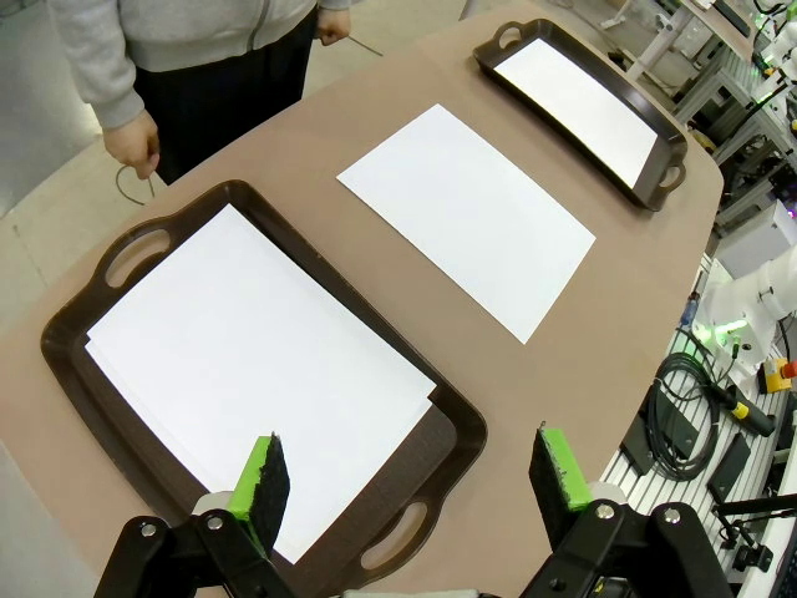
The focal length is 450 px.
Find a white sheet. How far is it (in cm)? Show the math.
Position in the image: (443, 187)
Edge pixels: (389, 138), (560, 290)
Size in the image = sqrt((560 - 389)^2 + (290 - 138)^2) = 229 px
Physical size ≈ 29.4 cm
Depth = focal length * physical size / size in the image = 450 * 29.4 / 229 = 57.8 cm
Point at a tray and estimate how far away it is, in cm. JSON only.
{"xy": [438, 451], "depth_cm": 43.2}
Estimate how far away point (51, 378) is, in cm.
36.3
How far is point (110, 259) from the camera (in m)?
0.40
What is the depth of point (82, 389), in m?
0.36
